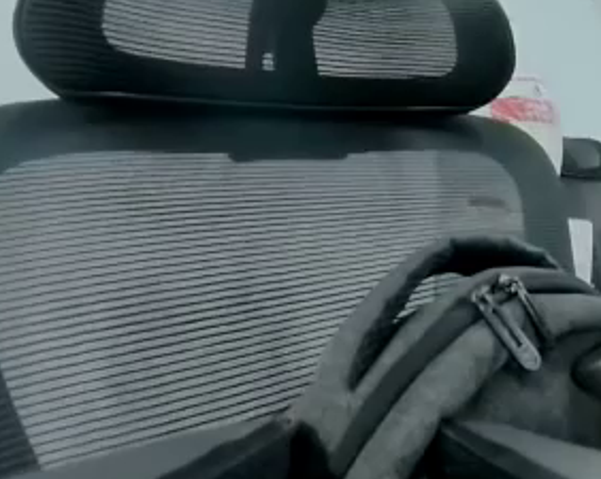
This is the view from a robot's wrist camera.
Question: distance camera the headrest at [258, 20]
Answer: 21.8 cm

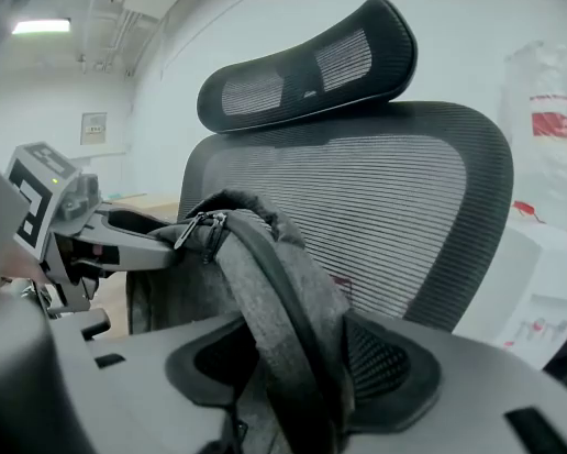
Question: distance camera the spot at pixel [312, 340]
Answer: 8.8 cm

